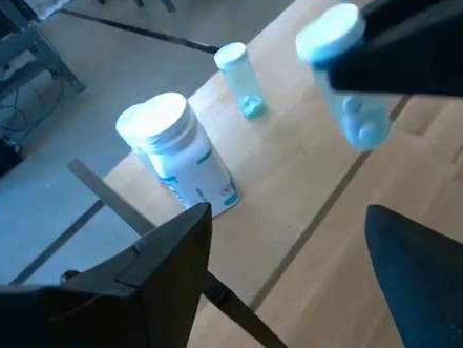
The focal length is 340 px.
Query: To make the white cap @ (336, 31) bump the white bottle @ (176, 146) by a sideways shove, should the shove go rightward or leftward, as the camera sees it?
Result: leftward
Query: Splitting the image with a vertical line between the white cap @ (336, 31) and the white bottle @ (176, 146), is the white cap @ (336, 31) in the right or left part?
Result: right
